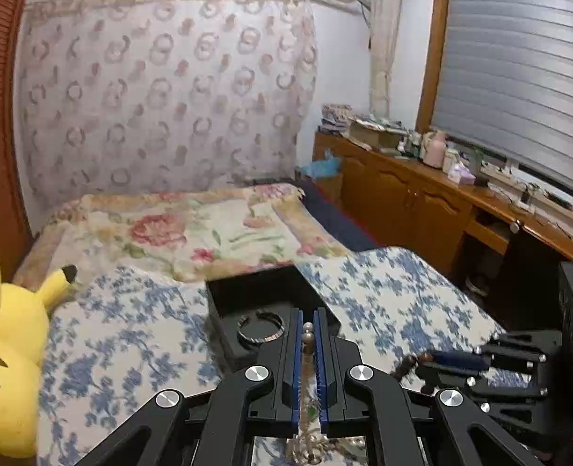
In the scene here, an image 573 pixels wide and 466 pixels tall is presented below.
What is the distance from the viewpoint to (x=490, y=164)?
148.2 cm

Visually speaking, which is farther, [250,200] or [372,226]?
[372,226]

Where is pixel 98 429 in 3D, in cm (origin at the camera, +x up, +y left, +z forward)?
(-20.1, 20.4, 20.1)

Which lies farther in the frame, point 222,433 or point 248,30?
point 248,30

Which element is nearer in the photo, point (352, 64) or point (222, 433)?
point (222, 433)

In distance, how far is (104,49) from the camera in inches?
53.57

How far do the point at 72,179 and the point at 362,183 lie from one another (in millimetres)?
2124

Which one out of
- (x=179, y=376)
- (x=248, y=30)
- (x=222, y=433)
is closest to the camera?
(x=222, y=433)

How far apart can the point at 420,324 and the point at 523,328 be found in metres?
0.68

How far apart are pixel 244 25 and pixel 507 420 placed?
2339 millimetres

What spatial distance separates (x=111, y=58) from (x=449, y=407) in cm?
222.8

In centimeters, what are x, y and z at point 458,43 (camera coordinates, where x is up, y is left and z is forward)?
(138.0, -117.9, 144.6)

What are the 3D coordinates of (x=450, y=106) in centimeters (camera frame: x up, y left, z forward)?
(92.1, -114.2, 166.7)

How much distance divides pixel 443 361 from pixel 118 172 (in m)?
2.19

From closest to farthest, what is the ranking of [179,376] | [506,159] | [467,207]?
[179,376] → [467,207] → [506,159]

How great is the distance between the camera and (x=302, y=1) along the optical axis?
5.702ft

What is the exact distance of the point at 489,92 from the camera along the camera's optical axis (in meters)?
1.36

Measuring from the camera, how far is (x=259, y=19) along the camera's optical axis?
5.639 ft

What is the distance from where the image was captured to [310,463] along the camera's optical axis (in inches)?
7.87

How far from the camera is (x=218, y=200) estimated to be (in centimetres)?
142.1

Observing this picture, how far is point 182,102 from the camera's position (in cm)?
181.7

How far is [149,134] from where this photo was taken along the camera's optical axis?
1.81 meters

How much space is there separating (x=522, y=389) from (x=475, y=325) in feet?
0.99
